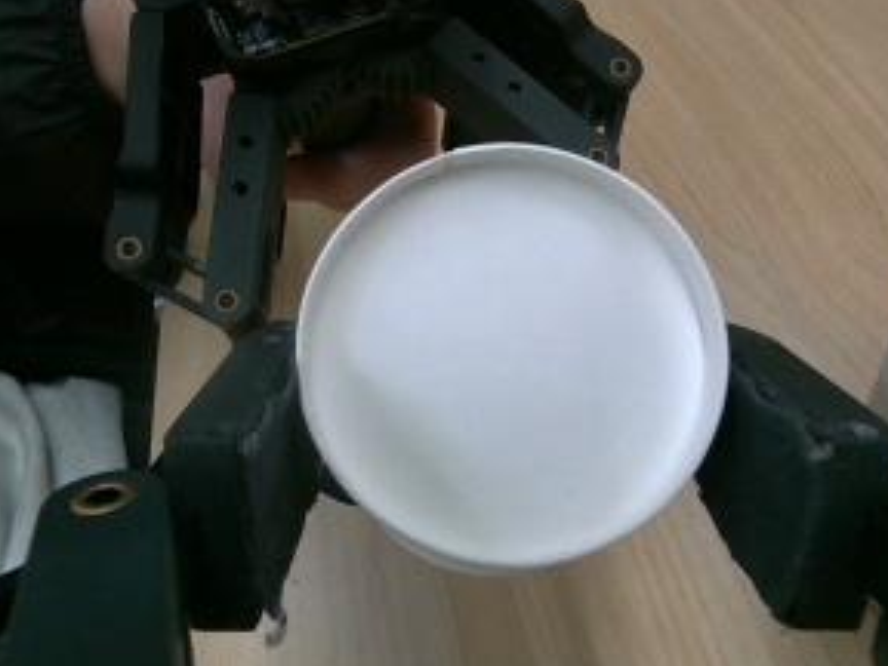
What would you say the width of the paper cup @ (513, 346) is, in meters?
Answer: 0.054m
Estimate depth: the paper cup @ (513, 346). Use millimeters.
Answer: 85mm
